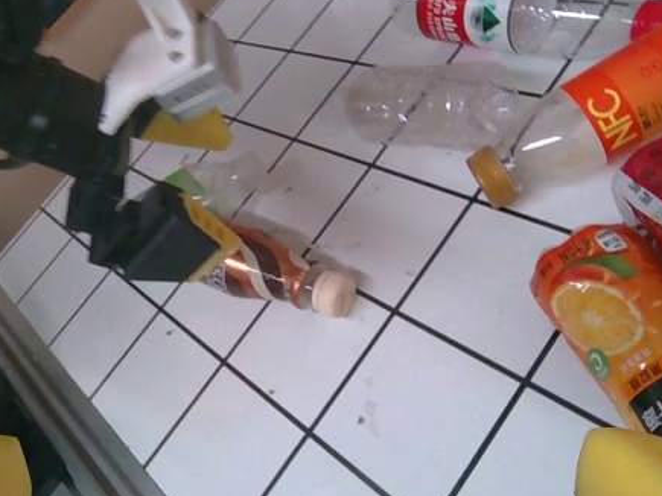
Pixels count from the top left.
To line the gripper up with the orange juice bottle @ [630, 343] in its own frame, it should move 155 millimeters right and 92 millimeters down.
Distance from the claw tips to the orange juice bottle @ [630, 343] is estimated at 240 millimeters.
